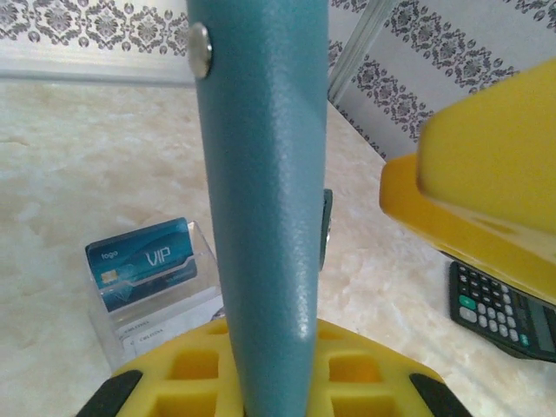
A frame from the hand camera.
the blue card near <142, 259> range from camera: 28.9 centimeters
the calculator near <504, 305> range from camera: 49.1 centimeters
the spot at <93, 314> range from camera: 29.9 centimeters
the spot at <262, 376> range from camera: 5.0 centimeters
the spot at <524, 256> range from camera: 9.3 centimeters
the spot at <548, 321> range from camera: 47.7 centimeters
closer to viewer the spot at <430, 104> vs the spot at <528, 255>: The spot at <528, 255>
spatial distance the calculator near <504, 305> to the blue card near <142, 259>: 50.0 centimeters
